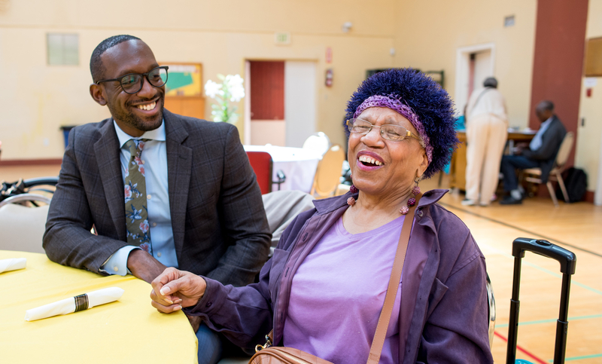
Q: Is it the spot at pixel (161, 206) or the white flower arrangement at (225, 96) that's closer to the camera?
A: spot at pixel (161, 206)
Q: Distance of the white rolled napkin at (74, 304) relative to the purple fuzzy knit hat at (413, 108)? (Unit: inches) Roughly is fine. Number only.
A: 33
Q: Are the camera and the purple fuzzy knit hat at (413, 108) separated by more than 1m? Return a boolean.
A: true
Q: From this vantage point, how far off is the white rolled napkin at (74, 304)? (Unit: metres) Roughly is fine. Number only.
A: 1.33
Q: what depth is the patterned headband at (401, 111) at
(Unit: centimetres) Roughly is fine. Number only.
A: 143
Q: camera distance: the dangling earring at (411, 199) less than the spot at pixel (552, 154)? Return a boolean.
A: true
